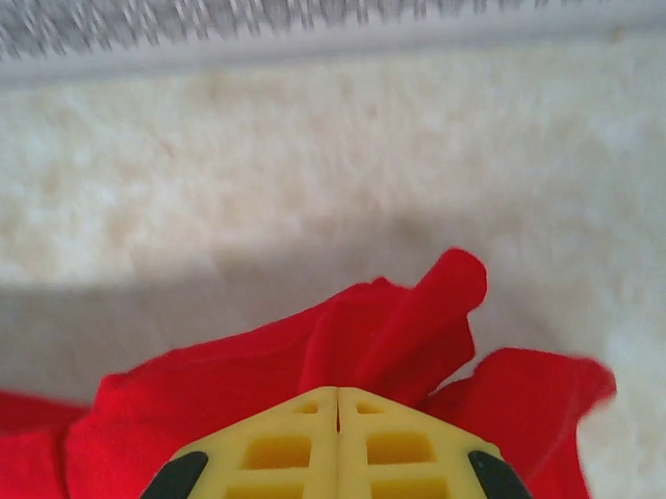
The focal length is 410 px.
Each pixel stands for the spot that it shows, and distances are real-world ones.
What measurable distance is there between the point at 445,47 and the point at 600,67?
0.509 feet

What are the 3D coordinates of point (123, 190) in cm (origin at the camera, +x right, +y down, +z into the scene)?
(-21.9, -6.6, 42.5)

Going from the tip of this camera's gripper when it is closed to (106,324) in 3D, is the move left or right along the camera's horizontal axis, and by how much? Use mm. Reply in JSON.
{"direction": "left", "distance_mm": 202}

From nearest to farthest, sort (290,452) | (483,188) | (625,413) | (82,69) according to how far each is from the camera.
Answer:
(290,452)
(625,413)
(483,188)
(82,69)

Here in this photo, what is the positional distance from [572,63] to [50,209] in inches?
22.14

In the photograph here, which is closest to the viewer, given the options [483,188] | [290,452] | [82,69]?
[290,452]

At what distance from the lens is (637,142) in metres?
0.364

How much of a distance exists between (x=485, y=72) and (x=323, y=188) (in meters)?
0.213

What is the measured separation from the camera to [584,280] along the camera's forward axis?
0.320 m

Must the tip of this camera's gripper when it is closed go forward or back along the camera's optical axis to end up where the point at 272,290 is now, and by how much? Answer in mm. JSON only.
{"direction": "forward", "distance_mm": 260}

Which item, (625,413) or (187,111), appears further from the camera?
(187,111)

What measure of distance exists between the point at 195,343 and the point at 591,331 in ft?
1.024

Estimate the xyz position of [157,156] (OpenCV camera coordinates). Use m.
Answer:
(-0.189, -0.105, 0.437)

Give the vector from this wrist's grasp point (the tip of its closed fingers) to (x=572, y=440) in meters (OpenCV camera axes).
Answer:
(0.157, 0.088, 0.174)

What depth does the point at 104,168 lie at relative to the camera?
0.441 metres

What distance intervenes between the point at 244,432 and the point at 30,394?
37.5 centimetres

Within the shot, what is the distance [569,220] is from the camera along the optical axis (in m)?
0.342

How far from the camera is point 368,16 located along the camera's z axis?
42.6 centimetres

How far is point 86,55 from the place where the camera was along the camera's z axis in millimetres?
480

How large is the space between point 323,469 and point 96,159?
0.487 metres

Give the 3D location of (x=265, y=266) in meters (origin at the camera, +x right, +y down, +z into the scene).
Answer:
(-0.060, 0.011, 0.364)

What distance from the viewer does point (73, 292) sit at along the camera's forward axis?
381 millimetres

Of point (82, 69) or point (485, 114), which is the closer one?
point (485, 114)

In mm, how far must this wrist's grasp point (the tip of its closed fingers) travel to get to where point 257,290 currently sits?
270

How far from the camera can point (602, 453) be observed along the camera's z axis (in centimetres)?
27.0

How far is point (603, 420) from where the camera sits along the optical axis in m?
0.278
